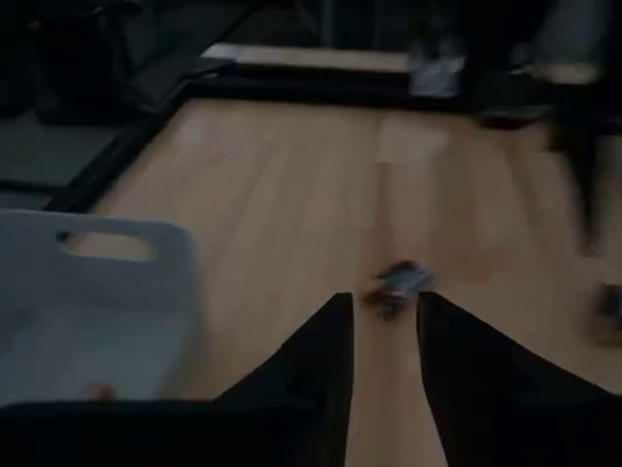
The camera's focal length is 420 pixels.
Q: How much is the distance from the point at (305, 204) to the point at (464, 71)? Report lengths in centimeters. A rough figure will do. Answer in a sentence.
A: distance from the point at (305, 204) to the point at (464, 71) is roughly 27 cm
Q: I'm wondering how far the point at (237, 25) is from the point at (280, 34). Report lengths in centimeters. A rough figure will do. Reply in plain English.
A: Straight-line distance, the point at (280, 34) to the point at (237, 25): 40 cm.
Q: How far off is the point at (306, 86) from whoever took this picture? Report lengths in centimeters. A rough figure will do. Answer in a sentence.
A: The z-distance from the camera to the point at (306, 86) is 53 cm.
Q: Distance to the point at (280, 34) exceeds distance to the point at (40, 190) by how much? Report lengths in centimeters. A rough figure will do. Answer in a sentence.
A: How much farther the point at (280, 34) is than the point at (40, 190) from the camera: 119 cm.
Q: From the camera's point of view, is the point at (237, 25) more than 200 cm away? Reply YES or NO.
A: YES.
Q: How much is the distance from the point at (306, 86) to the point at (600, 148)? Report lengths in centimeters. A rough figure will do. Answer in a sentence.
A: A string stretched from the point at (306, 86) to the point at (600, 148) would measure 38 cm.
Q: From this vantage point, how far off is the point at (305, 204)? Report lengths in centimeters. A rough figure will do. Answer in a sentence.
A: The depth of the point at (305, 204) is 38 cm.
